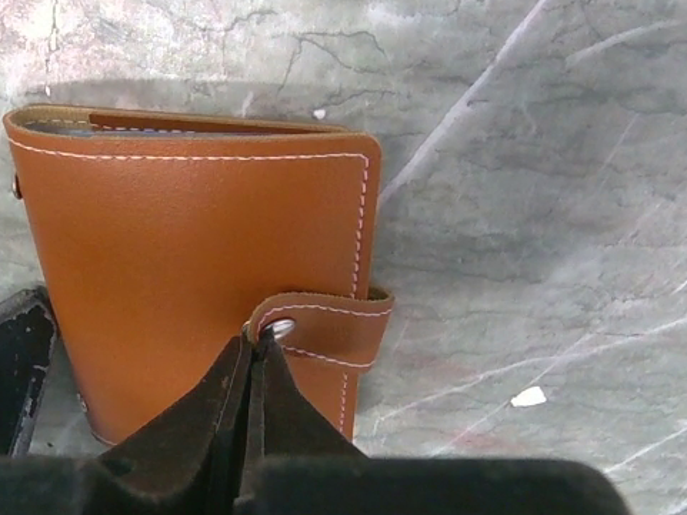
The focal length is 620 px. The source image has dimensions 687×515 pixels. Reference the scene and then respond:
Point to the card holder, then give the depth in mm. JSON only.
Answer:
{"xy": [196, 246], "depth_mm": 133}

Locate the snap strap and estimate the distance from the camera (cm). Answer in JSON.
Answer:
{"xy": [332, 324], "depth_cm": 14.9}

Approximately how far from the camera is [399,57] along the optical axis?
126 mm

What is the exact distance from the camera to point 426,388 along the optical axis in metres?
0.186

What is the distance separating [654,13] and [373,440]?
0.457 feet

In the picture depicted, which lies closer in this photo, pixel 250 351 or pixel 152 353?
pixel 250 351

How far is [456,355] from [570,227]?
4.8 centimetres

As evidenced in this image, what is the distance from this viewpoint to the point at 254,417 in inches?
3.62

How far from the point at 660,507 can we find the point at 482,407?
0.283 feet

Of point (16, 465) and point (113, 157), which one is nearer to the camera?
point (16, 465)

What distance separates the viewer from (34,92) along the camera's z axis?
127mm

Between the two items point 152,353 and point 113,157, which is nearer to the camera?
point 113,157

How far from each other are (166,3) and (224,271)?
0.186 ft

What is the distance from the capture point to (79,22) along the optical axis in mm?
119

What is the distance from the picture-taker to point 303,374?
0.516 feet

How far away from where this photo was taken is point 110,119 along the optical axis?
0.419ft

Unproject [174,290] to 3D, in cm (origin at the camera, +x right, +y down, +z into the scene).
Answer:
(-3.9, 0.8, 14.0)

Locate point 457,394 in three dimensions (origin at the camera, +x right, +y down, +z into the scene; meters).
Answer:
(0.033, 0.041, 0.187)

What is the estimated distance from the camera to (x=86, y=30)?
12.0 centimetres
